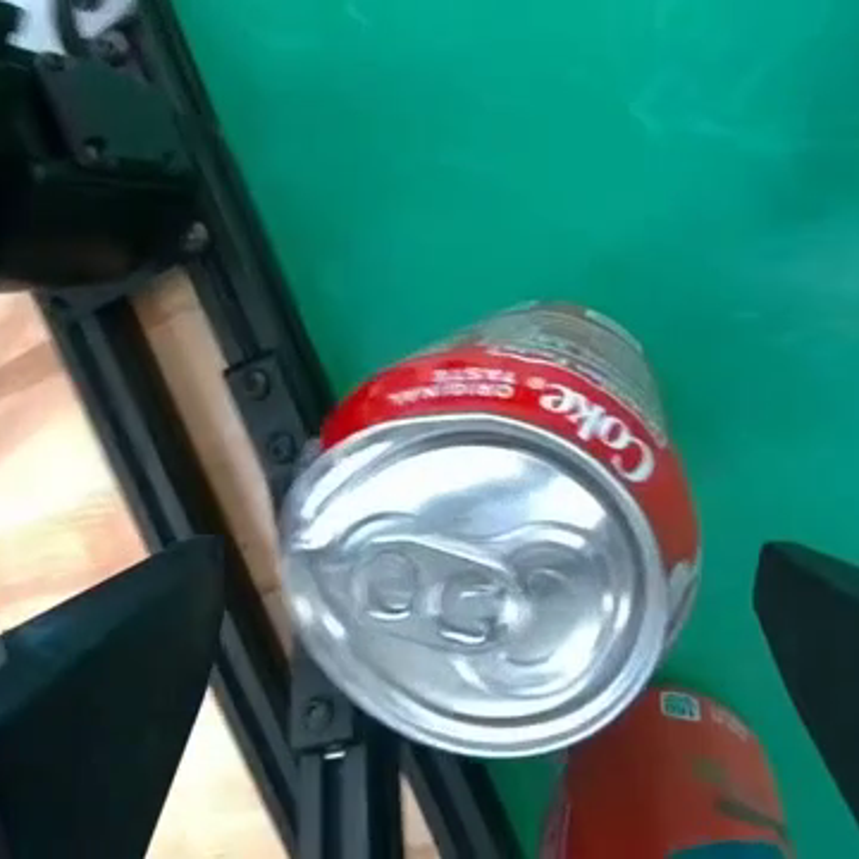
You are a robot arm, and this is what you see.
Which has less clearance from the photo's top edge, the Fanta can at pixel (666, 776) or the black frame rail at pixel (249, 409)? The black frame rail.
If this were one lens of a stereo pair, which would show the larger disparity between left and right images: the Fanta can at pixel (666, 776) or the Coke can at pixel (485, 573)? The Coke can.
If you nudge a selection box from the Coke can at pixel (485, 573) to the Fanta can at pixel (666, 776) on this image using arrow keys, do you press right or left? Right.
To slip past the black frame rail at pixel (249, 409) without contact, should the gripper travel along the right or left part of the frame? Right.
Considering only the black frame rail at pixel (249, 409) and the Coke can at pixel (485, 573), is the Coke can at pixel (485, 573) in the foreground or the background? The foreground.
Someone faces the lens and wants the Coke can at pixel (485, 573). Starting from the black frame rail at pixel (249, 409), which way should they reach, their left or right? Left.
